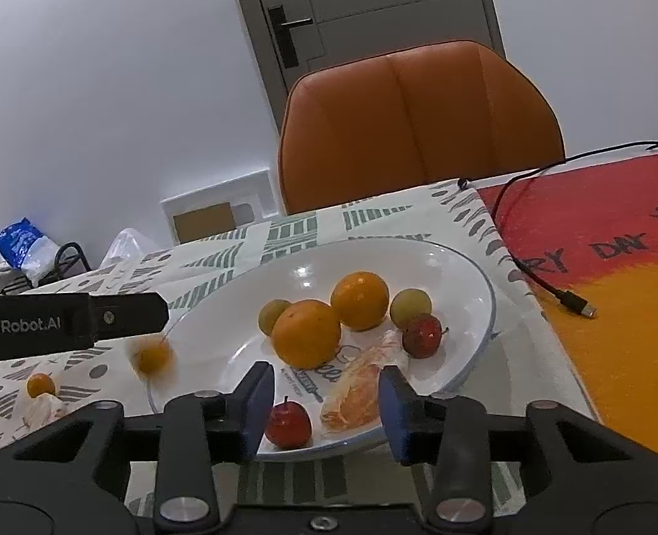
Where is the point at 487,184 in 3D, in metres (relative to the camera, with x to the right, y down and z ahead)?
(0.181, -0.094, 0.511)

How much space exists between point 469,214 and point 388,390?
32.1 cm

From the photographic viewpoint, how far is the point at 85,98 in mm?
1627

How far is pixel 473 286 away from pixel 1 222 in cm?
228.9

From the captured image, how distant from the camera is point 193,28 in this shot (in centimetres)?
152.5

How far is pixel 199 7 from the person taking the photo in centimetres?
149.1

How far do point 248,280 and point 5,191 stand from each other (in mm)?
2055

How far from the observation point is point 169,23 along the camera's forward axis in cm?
151.4

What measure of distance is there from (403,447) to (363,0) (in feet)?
5.591

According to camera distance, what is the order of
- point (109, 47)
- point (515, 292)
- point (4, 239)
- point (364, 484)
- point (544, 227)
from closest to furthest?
point (364, 484) < point (515, 292) < point (544, 227) < point (109, 47) < point (4, 239)

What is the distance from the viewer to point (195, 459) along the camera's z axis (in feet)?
0.226

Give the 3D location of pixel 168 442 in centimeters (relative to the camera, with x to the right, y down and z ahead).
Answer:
(-2.7, 3.0, 7.3)

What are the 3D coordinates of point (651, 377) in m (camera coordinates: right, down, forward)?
(0.174, 0.060, 0.206)

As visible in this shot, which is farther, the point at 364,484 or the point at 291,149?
the point at 291,149

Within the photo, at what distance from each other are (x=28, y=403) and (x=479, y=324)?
357 millimetres

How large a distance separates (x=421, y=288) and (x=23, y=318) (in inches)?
9.55

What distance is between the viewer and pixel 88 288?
54.2 centimetres

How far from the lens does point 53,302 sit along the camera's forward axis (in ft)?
0.408

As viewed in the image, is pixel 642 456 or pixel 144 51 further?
pixel 144 51

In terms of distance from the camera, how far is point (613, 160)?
1.580ft

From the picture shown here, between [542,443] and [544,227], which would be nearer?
[542,443]

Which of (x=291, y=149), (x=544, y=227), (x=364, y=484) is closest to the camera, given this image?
(x=364, y=484)

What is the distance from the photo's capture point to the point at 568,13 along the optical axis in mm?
998
